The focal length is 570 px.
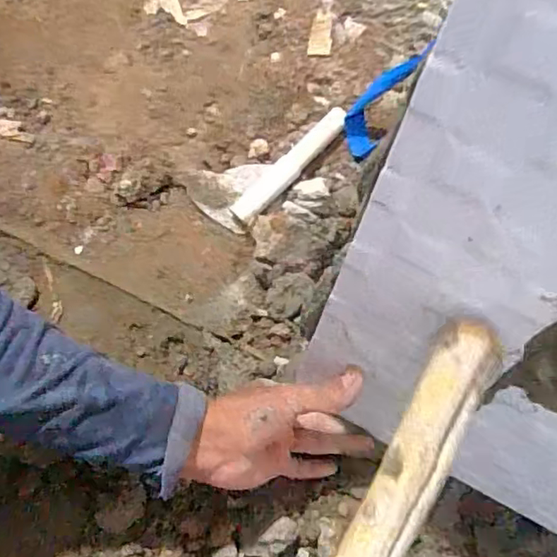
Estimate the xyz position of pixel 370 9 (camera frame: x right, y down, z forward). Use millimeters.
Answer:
(98, -306, 727)

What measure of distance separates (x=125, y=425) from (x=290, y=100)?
1.424ft

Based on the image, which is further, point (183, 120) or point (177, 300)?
point (183, 120)

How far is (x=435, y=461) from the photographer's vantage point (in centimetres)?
26.9

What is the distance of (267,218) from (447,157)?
0.331 m

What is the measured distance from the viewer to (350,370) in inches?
16.77

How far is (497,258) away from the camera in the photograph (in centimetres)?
29.0

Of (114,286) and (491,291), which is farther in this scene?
(114,286)

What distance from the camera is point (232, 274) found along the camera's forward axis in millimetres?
569

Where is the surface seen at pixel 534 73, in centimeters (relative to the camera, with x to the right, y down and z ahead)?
(8.6, -6.8, 22.3)

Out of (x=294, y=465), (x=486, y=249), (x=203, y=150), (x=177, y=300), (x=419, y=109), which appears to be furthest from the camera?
(x=203, y=150)

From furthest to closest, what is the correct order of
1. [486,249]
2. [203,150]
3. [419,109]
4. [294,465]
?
[203,150]
[294,465]
[486,249]
[419,109]

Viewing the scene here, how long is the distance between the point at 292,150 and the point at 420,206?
1.154 ft

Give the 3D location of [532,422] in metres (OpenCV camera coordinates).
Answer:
(0.158, 0.094, 0.380)

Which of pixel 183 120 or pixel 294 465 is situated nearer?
pixel 294 465

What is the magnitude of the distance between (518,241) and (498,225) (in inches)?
0.44

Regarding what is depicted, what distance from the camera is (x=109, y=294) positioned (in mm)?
558

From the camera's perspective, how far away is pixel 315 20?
71.1 centimetres

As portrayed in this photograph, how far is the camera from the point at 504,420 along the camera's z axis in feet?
1.285

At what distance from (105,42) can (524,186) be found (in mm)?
603

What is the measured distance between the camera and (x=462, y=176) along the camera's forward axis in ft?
0.870

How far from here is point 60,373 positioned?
1.177 feet

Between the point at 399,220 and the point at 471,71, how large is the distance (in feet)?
0.279
